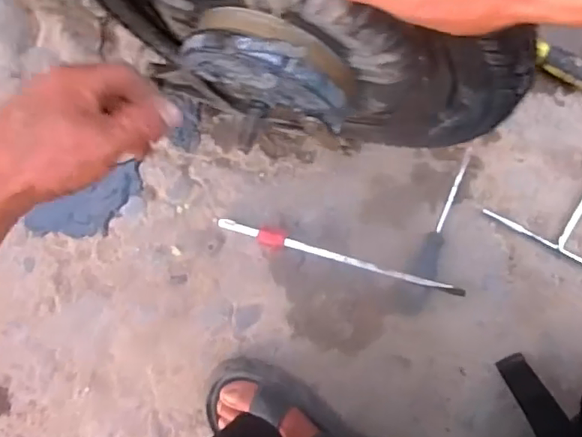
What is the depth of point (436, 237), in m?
0.586
